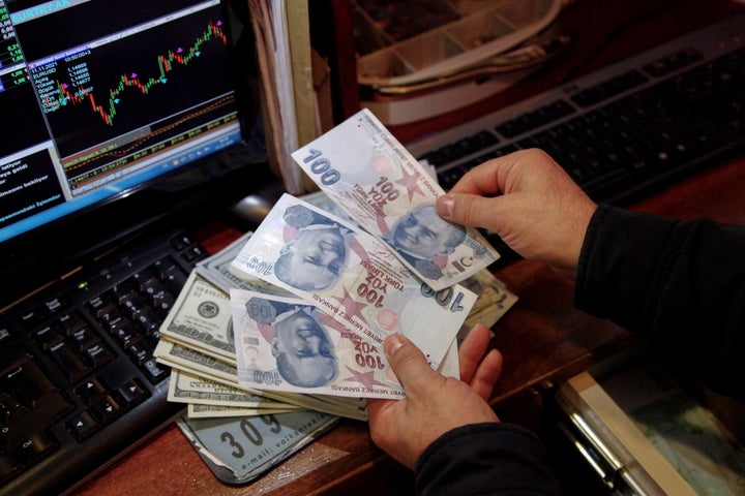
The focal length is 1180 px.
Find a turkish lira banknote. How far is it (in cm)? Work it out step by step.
Position in the image: (352, 277)
Edges: (257, 229), (457, 331)
Apparent size = sqrt((457 - 257)^2 + (331 - 229)^2) = 225 px
Real size: about 14.2 cm
Depth = focal length * real size / apparent size = 1180 * 14.2 / 225 = 74.5 cm
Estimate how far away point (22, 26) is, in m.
0.655
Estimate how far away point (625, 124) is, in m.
0.865
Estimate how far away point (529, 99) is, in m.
0.895
